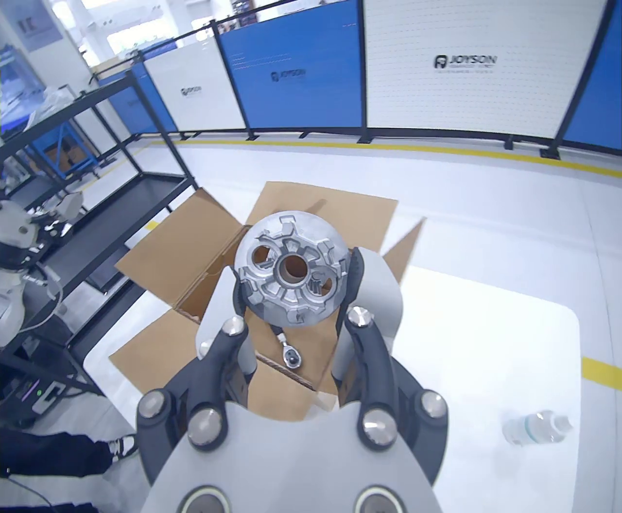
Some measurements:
Prompt: The round metal casting at (291,271) from the point at (233,227), distance?
Response: approx. 0.419 metres

Prompt: Along the viewing direction, how far away is the round metal casting at (291,271)?
Response: approx. 0.122 metres

Prompt: distance from camera to the small bottle at (533,426)?
Response: approx. 0.278 metres

Prompt: the camera and the point at (233,227) less than 0.2 metres apart? Return a boolean.
Response: false

Prompt: Given 0.3 metres, is the point at (511,341) nearer the camera than that? Return a boolean.
Response: false

Prompt: Distance of the point at (464,31) from camera < 0.9 metres? Return a boolean.
Response: false

